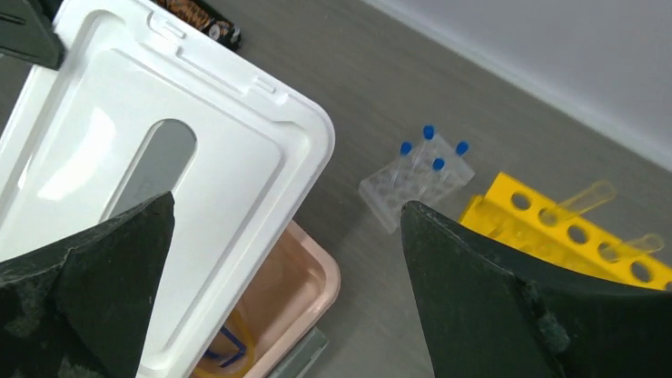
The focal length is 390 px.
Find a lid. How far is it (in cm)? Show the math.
Position in the image: (159, 116)
Opposite edges: (9, 121), (270, 247)
Size in pixels = √((270 - 9)² + (247 - 121)²) = 290 px
Real size ≈ 21.4 cm
Distance = focal length · real size / size in pixels = 390 · 21.4 / 290 = 28.8 cm
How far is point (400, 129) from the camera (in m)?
0.593
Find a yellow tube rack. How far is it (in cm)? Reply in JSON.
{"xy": [501, 214], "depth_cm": 45.3}
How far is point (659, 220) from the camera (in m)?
0.503
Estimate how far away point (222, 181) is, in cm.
29.9
